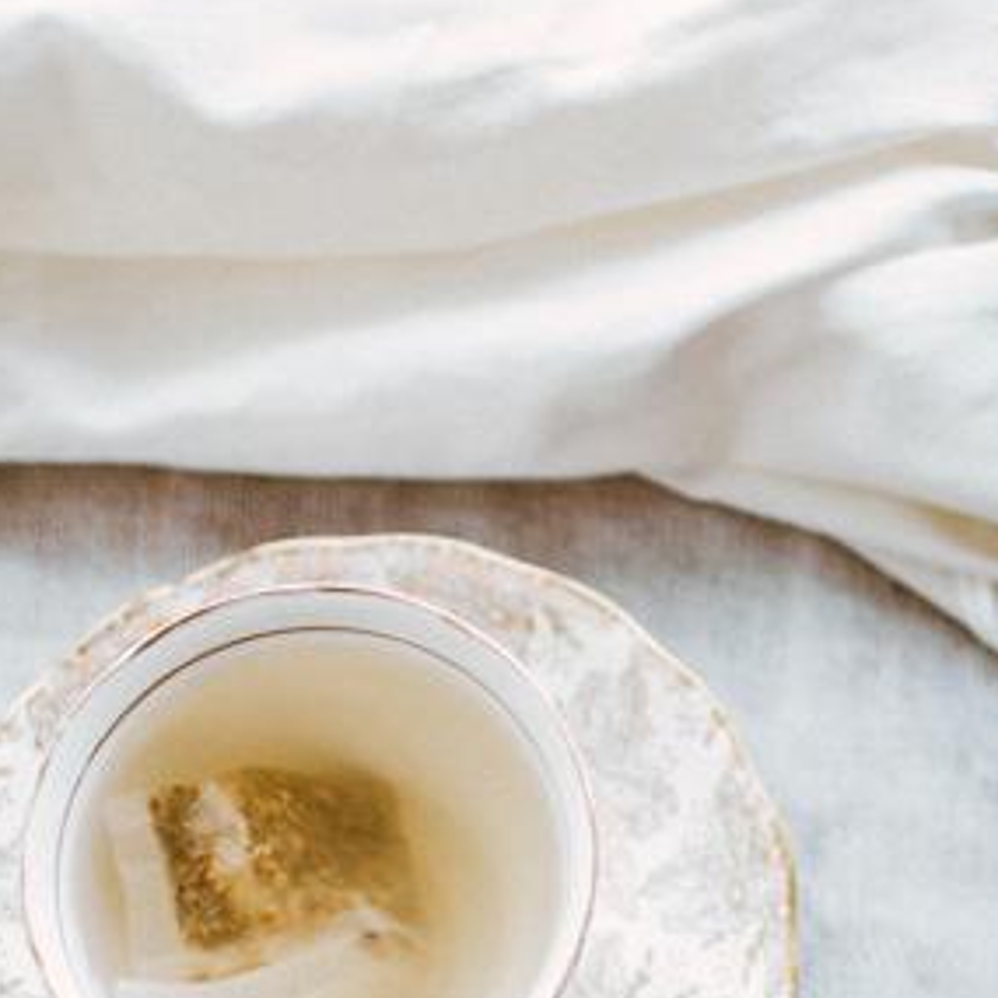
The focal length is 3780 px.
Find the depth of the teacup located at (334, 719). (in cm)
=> Roughly 60.0cm from the viewpoint.
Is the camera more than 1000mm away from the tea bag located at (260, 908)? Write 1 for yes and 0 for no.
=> 0
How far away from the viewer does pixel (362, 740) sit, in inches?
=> Roughly 23.7in from the viewpoint.
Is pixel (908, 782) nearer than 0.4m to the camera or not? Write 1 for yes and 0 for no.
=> 0
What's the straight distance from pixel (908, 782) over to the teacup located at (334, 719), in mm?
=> About 102mm, straight-line.
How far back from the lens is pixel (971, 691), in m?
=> About 0.643m.
